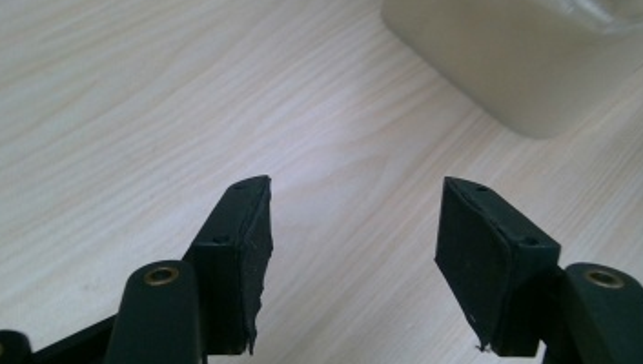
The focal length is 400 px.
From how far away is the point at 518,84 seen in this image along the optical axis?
0.199 metres

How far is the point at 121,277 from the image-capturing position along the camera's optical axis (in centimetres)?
16.5

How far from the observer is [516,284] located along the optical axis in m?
0.072

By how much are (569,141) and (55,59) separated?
0.953 feet

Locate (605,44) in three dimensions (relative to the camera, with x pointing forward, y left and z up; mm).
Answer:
(157, -113, 55)

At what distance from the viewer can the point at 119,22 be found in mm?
240

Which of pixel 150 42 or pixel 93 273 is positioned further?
pixel 150 42

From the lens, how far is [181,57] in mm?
229

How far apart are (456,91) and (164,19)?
18.1 cm

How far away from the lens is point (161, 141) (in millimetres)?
200

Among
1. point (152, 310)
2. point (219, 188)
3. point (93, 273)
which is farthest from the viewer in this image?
point (219, 188)

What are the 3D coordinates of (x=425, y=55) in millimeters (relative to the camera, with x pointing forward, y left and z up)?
(239, -62, 76)

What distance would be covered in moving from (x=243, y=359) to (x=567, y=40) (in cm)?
18.5

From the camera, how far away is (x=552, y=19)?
159 millimetres

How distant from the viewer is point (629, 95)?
0.239 m

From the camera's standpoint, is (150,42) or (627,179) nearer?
(627,179)

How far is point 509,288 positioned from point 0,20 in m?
0.299

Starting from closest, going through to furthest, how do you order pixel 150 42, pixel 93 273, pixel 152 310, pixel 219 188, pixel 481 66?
pixel 152 310 < pixel 93 273 < pixel 219 188 < pixel 481 66 < pixel 150 42

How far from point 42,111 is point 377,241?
183 millimetres

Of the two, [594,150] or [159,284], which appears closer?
[159,284]

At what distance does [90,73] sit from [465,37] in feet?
0.670

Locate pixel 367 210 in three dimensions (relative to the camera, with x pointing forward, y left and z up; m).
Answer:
(0.188, -0.022, -0.014)

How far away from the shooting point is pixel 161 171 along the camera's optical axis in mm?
191
